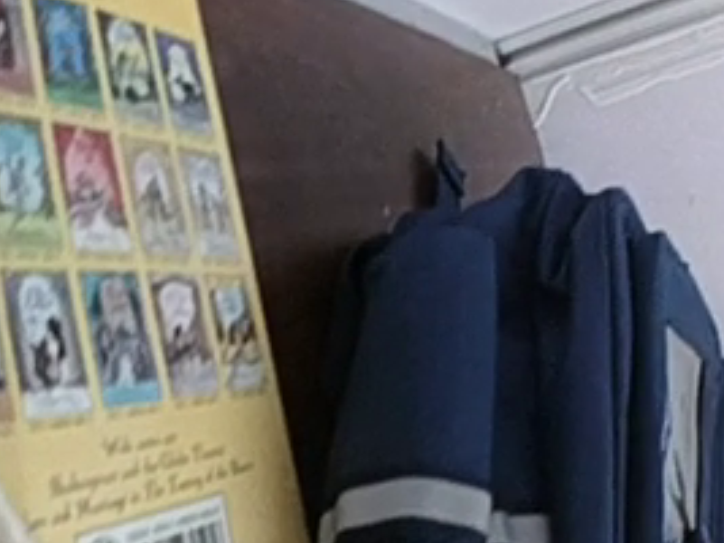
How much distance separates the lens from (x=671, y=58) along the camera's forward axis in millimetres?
622

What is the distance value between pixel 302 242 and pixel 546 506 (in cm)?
11.8

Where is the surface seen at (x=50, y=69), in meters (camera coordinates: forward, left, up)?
(0.207, 0.074, 0.049)

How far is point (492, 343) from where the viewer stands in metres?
0.251

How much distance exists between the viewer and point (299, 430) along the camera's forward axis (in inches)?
10.61

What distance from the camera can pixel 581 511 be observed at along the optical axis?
0.232 m

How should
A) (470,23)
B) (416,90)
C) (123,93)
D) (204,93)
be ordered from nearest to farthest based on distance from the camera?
(123,93) < (204,93) < (416,90) < (470,23)

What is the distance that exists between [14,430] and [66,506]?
20 mm

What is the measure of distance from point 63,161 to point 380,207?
0.176 metres

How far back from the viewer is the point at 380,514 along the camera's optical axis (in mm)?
219

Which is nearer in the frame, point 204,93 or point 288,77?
point 204,93

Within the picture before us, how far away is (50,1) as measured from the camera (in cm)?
21.2

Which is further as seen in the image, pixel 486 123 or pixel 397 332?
pixel 486 123

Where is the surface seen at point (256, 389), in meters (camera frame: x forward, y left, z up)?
(0.250, 0.029, -0.033)

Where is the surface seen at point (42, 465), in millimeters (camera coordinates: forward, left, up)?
(173, 64, -39)

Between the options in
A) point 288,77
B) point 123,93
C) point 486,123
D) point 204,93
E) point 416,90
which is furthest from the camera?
point 486,123

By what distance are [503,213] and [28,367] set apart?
16.3 centimetres

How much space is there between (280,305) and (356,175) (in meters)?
0.089

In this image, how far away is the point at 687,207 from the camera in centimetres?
62.9

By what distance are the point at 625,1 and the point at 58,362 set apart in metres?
0.531

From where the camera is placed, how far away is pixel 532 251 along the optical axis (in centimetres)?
28.7

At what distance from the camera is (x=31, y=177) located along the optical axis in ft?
0.632

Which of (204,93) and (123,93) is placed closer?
(123,93)
